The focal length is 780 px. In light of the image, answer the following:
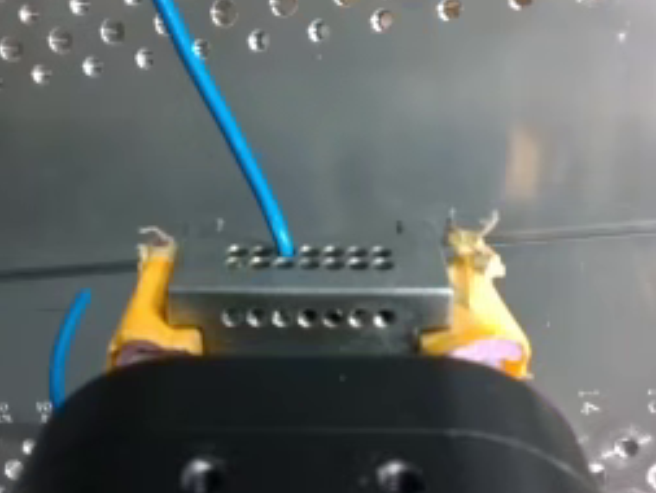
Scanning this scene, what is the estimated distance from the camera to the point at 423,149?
25.2 cm

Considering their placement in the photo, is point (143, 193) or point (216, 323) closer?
point (216, 323)

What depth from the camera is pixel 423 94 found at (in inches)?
9.75

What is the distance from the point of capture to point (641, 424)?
25.5cm

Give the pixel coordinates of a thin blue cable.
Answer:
(206,89)

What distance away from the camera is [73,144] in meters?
0.281

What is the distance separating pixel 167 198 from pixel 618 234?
15.1 cm

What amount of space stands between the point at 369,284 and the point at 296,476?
0.176ft

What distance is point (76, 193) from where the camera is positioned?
0.285 m

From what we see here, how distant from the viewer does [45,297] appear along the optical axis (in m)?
0.298

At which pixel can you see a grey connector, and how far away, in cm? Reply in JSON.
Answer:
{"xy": [304, 304], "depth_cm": 12.6}

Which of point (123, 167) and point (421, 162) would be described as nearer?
point (421, 162)

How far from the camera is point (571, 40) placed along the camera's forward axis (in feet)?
0.769

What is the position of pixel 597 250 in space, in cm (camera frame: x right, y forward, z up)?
(8.4, 24.6, -0.1)

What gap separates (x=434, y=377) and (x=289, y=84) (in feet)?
0.602

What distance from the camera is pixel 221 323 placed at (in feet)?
0.418

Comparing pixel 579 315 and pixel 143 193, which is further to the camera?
pixel 143 193

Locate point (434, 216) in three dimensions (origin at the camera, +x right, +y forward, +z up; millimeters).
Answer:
(35, 256, 10)

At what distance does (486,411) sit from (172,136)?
0.208 m
